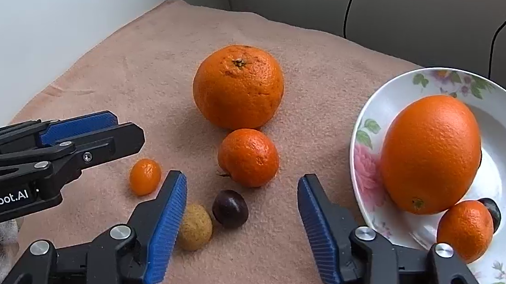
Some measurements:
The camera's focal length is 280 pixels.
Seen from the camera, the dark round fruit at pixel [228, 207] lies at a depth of 165 mm.
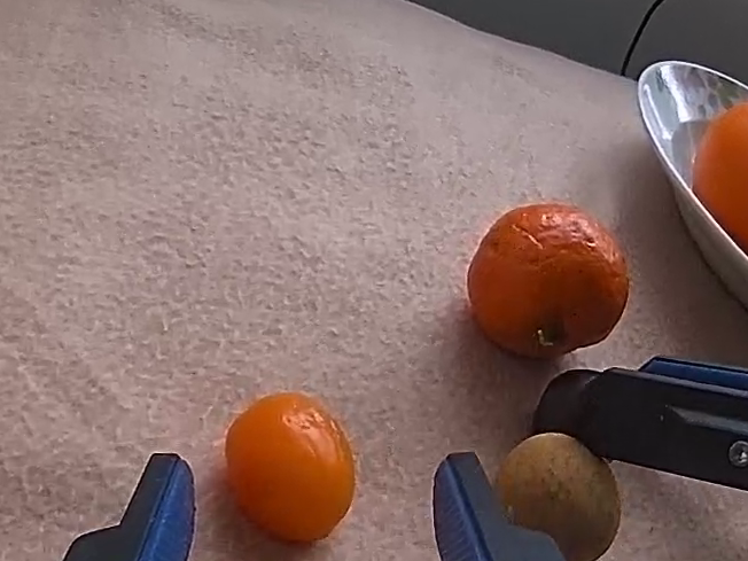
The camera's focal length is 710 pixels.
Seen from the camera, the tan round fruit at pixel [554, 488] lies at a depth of 132 mm.
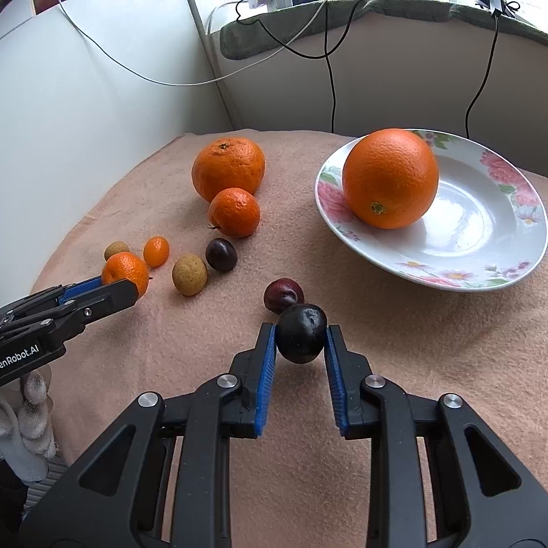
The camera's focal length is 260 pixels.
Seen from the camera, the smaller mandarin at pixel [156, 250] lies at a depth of 202 mm.
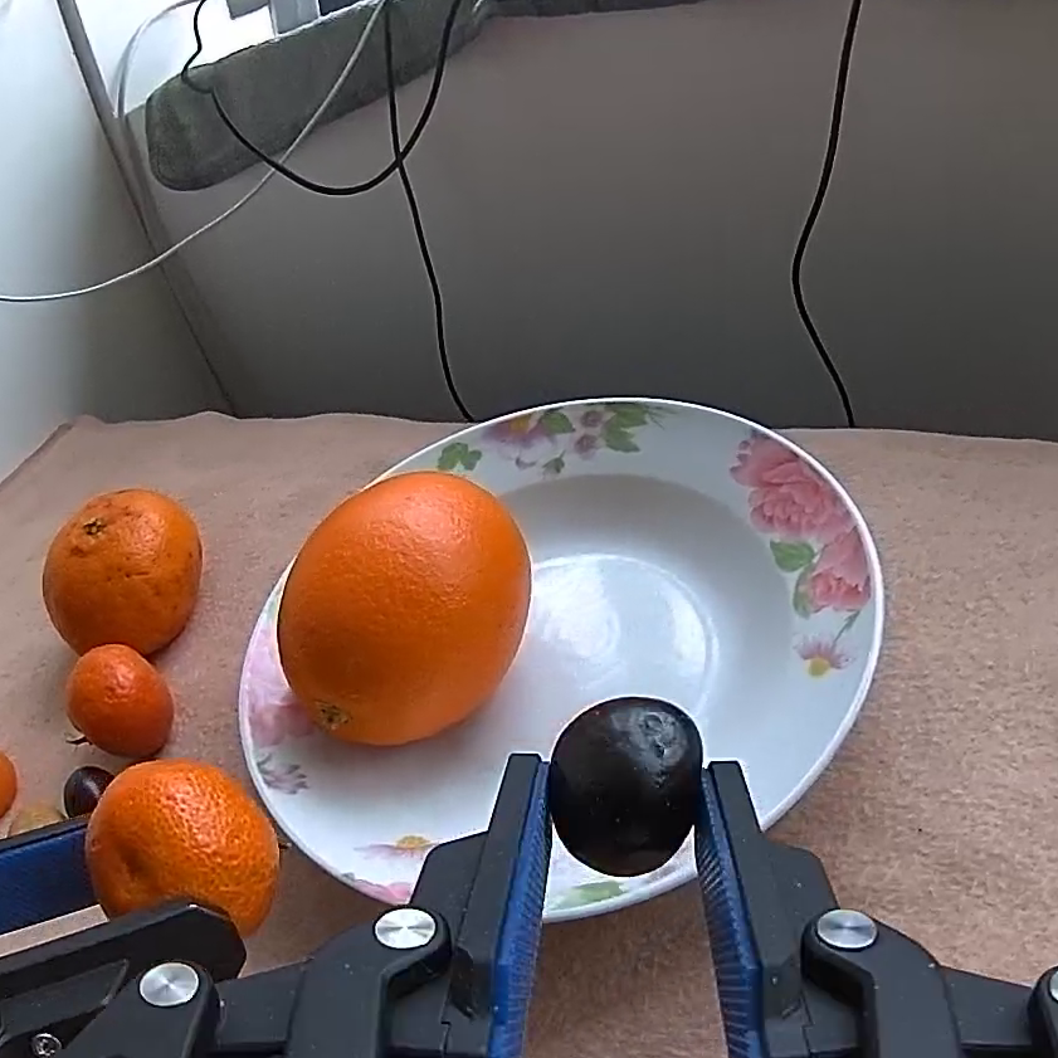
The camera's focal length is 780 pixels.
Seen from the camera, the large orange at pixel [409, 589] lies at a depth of 175 mm.
